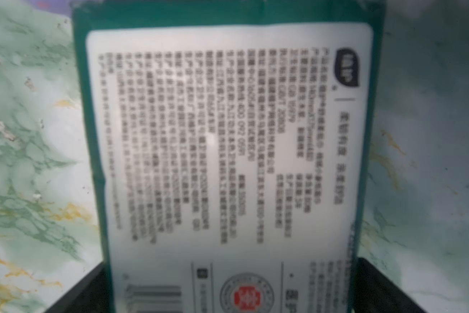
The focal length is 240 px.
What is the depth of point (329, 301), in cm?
7.9
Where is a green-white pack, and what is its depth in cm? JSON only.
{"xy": [228, 89], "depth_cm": 6.5}
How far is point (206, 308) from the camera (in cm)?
7.9
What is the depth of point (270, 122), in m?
0.067
